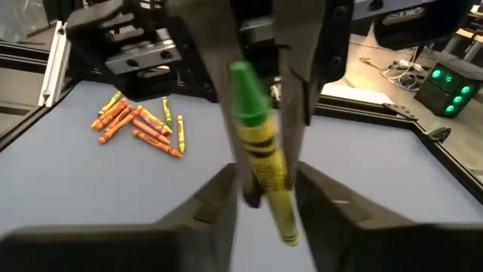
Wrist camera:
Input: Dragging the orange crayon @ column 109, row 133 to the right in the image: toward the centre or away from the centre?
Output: toward the centre
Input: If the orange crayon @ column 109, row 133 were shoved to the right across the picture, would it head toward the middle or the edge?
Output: the middle
